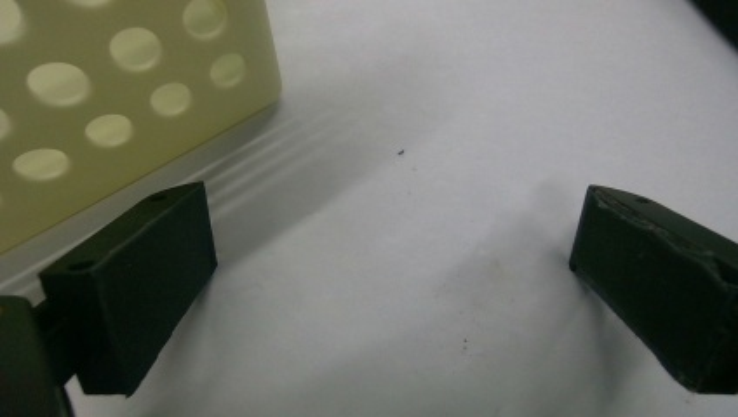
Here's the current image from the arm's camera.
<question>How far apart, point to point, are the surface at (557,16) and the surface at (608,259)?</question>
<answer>The distance is about 10.3 cm.</answer>
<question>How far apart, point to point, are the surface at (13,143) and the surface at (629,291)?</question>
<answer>The distance is about 12.6 cm.</answer>
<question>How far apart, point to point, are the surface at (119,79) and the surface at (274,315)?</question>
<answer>The distance is about 6.3 cm.</answer>
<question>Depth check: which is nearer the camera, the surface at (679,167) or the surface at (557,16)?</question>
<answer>Looks like the surface at (679,167).</answer>
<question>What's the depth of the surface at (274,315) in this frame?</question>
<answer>About 9.2 cm.</answer>
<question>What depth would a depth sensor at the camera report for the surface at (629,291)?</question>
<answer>The depth is 7.1 cm.</answer>
